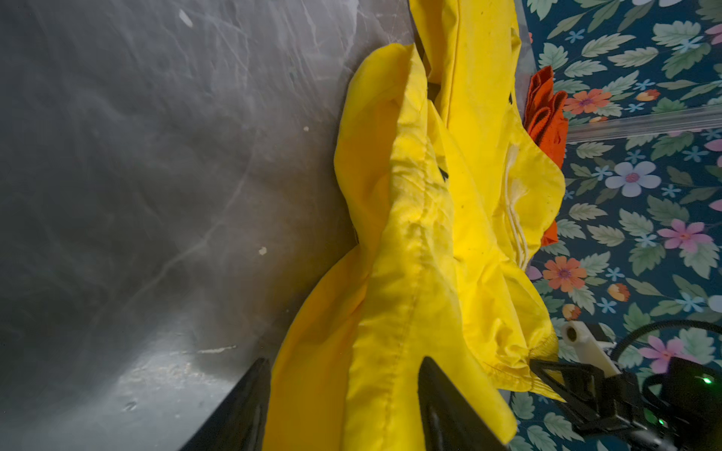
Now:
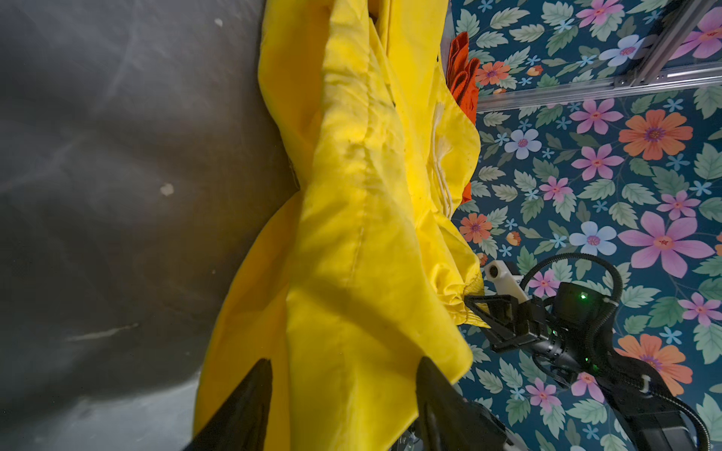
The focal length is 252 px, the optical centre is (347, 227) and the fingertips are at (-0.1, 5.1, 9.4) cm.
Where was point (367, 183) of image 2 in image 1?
[422, 258]
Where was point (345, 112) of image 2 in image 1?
[407, 199]
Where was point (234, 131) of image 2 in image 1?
[310, 204]
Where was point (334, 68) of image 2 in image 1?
[399, 160]
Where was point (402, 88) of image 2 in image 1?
[462, 150]
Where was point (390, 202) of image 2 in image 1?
[439, 277]
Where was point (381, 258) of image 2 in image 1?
[430, 322]
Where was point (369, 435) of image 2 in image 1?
out of view
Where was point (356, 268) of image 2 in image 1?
[408, 325]
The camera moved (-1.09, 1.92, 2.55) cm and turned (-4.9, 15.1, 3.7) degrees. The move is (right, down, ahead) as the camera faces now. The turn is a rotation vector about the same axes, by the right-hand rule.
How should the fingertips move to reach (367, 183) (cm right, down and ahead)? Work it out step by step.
In image 1: (422, 258)
Lens distortion: small, but non-square pixels can throw off triangulation
Depth ≈ 11.6 cm
Right of the camera = (x − centre x) × depth ÷ focal length = (367 − 347) × 11.6 ÷ 252 = 0.9 cm
Down from the camera = (y − centre y) × depth ÷ focal length = (183 − 227) × 11.6 ÷ 252 = -2.0 cm
From the fingertips = (right, down, depth) − fingertips = (0.9, -2.0, 11.6) − (-0.1, 5.1, 9.4) = (1.0, -7.1, 2.2) cm
Would the fingertips close on that exact spot? no
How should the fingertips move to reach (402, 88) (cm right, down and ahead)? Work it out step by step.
In image 1: (462, 150)
Lens distortion: small, but non-square pixels can throw off triangulation
Depth ≈ 22.5 cm
Right of the camera ≈ 5.0 cm
Down from the camera ≈ -11.7 cm
From the fingertips = (right, down, depth) − fingertips = (5.0, -11.7, 22.5) − (-0.1, 5.1, 9.4) = (5.1, -16.8, 13.1) cm
Would the fingertips close on that exact spot? no
